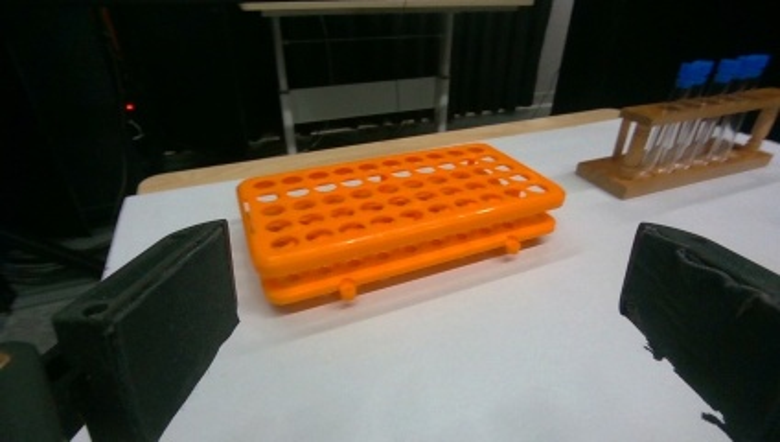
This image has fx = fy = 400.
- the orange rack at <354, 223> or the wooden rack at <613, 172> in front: The orange rack
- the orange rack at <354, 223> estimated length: 23.8 centimetres
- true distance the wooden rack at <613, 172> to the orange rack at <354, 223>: 31.0 centimetres
